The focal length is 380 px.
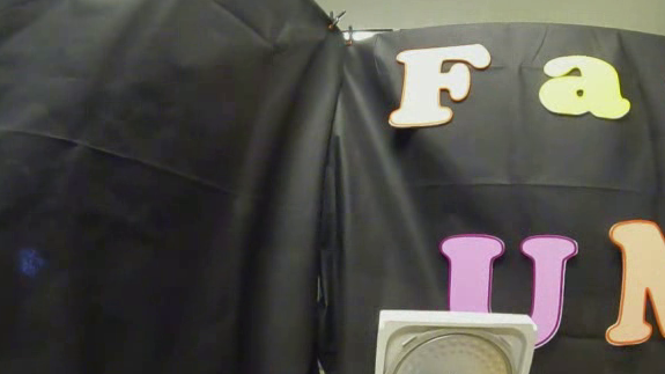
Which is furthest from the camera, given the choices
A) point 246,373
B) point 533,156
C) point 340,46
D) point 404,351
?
point 340,46

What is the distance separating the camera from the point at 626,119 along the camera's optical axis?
71.9 centimetres

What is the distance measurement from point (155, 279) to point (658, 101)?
1.207 metres

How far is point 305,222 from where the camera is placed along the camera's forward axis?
2.911 ft

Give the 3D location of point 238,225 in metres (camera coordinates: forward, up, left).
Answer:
(0.706, -0.078, 0.184)

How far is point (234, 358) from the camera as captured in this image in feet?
2.070

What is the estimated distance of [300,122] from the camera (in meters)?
0.964

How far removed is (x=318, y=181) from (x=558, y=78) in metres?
0.729

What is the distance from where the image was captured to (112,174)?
43.0 cm

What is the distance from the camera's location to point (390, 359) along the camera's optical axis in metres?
0.473

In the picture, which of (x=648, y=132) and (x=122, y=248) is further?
(x=648, y=132)

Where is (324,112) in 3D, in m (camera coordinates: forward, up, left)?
(1.042, 0.241, 0.029)

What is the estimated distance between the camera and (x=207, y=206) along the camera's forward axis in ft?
2.039

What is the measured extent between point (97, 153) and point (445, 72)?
3.100 feet

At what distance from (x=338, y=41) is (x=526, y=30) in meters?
0.610

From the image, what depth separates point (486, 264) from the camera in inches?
31.40

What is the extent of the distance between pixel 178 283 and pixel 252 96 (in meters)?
0.444

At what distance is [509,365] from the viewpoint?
1.441ft

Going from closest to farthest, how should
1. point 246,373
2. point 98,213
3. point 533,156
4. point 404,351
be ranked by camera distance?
point 98,213 < point 404,351 < point 246,373 < point 533,156

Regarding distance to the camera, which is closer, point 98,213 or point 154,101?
point 98,213

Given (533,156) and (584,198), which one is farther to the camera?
(533,156)

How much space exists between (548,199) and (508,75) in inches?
17.12

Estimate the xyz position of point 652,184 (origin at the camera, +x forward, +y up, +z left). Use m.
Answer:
(0.636, 0.056, -0.739)
